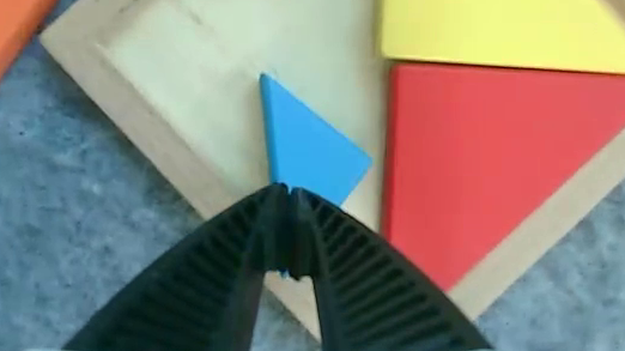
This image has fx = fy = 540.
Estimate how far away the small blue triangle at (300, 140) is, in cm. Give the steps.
Physical size ≈ 1.8 cm
Opposite edges: (270, 178), (319, 117)
Size in pixels = sqrt((319 - 270)^2 + (178 - 117)^2) = 78 px
Depth = focal length * physical size / size in pixels = 540 * 1.8 / 78 = 12.5 cm
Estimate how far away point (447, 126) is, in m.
0.13
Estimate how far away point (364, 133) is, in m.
0.14
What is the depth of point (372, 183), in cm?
13.6
